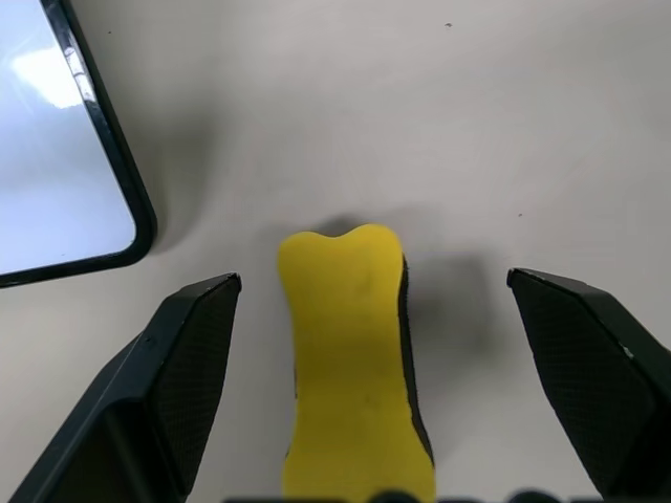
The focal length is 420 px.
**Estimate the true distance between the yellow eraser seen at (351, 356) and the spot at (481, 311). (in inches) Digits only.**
1.7

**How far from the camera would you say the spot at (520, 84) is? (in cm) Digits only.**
10.7

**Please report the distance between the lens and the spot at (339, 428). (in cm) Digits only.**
9.5

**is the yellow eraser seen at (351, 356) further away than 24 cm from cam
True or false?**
false

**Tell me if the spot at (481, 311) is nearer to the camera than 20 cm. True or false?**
true

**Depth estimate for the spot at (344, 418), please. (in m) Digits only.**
0.096

